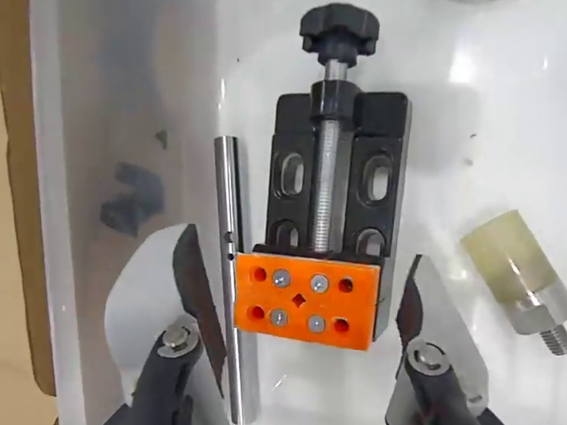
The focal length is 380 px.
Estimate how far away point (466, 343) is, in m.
0.092
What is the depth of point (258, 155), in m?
0.196
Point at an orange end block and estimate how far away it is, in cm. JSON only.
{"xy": [299, 301], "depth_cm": 14.8}
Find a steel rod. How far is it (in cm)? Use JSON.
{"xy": [229, 191], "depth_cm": 19.3}
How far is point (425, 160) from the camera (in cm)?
17.3
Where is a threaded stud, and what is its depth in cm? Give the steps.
Pixel: (522, 280)
Edges: (499, 304), (554, 269)
Apparent span = sqrt((554 - 499)^2 + (304 - 269)^2) = 65 px
Real span: about 2.4 cm
Distance = focal length * real span / apparent span = 380 * 2.4 / 65 = 14.0 cm
